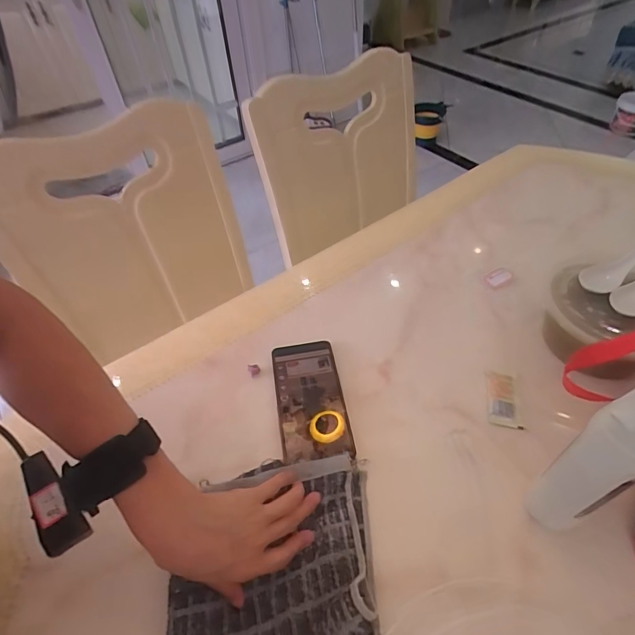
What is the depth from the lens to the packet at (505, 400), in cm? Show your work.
Edges: (497, 372), (507, 427)
Actual size across the view ~ 6.7 cm
Size in pixels = sqrt((507 - 497)**2 + (427 - 372)**2) = 56 px
Focal length ~ 420 px
Depth = focal length * actual size / size in pixels = 420 * 6.7 / 56 = 50.2 cm
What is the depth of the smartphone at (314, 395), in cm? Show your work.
Edges: (306, 343), (321, 459)
Actual size across the view ~ 13.9 cm
Size in pixels = sqrt((321 - 306)**2 + (459 - 343)**2) = 117 px
Depth = focal length * actual size / size in pixels = 420 * 13.9 / 117 = 49.9 cm
